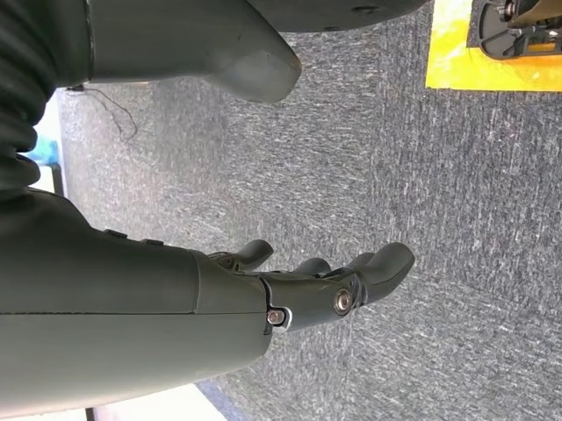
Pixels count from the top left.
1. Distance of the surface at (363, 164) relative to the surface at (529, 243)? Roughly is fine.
Around 206mm
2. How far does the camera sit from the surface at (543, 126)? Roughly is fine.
Around 335mm
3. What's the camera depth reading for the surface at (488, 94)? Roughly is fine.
Around 366mm
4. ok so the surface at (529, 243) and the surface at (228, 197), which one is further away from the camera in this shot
The surface at (228, 197)
